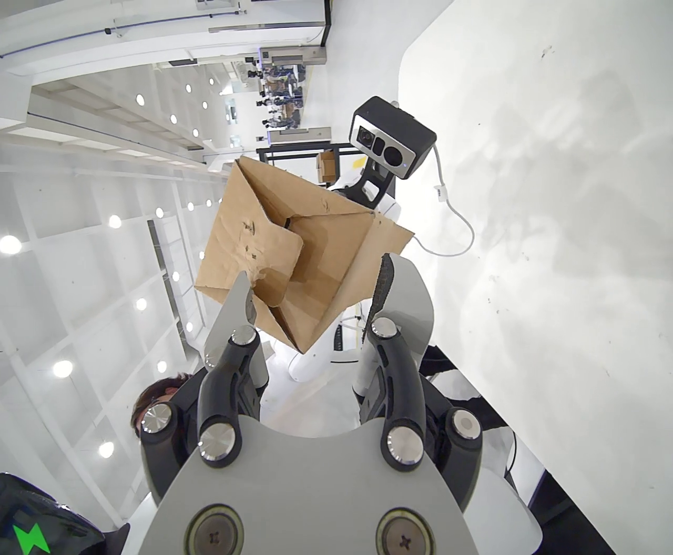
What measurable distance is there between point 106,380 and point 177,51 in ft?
14.52

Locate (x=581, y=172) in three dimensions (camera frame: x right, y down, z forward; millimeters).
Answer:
(251, -96, 221)

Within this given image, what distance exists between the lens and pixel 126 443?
3.39 metres

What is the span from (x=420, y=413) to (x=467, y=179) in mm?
429

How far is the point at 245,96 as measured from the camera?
5.19 meters

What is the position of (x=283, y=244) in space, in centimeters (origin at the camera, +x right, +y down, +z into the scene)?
(-2.2, -1.4, 13.9)

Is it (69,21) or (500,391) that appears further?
(69,21)

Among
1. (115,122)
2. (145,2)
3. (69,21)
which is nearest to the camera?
(69,21)

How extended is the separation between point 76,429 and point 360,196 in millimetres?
4297

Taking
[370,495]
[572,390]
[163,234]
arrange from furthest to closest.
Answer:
1. [163,234]
2. [572,390]
3. [370,495]

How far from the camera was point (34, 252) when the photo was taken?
2626mm

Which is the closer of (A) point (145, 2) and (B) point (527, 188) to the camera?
(B) point (527, 188)

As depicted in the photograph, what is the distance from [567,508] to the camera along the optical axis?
0.50 meters

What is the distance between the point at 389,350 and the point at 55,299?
411.4cm

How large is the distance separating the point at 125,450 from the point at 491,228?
16.042 feet

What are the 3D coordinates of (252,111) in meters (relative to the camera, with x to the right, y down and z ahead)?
(-1.468, -3.407, 5.297)

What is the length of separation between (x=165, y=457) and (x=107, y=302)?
442.6cm

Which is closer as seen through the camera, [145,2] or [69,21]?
[69,21]

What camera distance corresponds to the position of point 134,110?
3.66m

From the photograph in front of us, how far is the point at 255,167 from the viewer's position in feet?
0.48

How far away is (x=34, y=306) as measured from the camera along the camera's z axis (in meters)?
2.59

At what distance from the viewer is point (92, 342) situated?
124.57 inches

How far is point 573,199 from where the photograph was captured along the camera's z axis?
233 mm
